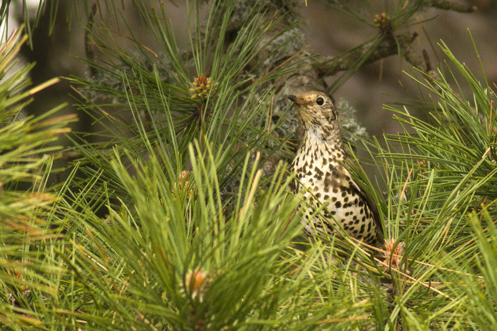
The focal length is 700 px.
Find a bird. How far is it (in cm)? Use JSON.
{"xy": [330, 175], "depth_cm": 76.2}
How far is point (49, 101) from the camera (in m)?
1.074
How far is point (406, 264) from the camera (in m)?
0.532
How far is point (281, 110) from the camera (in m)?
0.918
